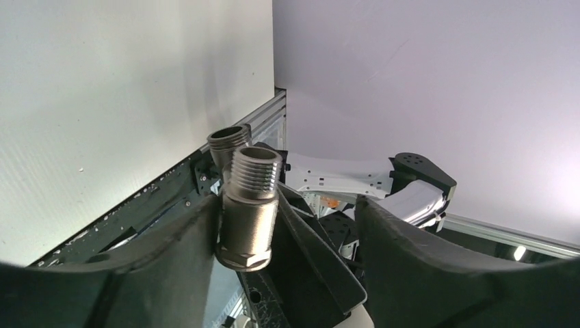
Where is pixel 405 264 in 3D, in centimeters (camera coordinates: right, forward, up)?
(3.2, 8.3, -2.8)

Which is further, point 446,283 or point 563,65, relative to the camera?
point 563,65

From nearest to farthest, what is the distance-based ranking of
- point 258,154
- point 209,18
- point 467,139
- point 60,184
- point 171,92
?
point 258,154
point 60,184
point 171,92
point 209,18
point 467,139

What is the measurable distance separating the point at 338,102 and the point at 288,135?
0.634ft

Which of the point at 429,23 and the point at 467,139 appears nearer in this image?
the point at 429,23

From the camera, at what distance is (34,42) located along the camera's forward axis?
27.6cm

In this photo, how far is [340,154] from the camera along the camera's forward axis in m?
0.871

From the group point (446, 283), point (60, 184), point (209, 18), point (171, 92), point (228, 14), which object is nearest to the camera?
point (446, 283)

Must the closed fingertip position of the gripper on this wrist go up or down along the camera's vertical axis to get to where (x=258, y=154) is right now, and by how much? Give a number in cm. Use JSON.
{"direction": "up", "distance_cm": 2.3}

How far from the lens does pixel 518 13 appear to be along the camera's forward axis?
56.1 cm

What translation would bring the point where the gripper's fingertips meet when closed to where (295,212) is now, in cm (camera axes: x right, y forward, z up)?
(0.4, 5.9, -1.6)

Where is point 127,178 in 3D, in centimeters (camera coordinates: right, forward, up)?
(-22.9, 40.7, -1.9)

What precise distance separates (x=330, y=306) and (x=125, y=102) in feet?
1.142

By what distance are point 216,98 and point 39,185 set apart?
315 mm

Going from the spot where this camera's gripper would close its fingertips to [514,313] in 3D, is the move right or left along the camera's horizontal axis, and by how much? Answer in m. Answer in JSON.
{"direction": "right", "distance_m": 0.038}

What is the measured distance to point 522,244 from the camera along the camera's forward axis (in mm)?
776

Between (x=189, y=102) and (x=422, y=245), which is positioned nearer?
(x=422, y=245)

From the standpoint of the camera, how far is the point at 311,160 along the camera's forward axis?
54.9cm

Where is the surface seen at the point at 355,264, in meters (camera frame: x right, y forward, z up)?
(0.070, 0.322, -0.110)

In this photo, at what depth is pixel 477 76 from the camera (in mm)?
639

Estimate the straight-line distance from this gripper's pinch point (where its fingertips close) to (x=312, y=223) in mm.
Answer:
101

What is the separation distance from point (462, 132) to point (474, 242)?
1.358ft

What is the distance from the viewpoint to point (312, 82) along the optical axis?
2.595ft

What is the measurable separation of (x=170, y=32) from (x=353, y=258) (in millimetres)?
400

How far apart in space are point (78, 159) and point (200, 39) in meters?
0.263

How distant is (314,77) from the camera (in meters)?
0.782

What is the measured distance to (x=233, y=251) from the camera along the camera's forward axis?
0.133 meters
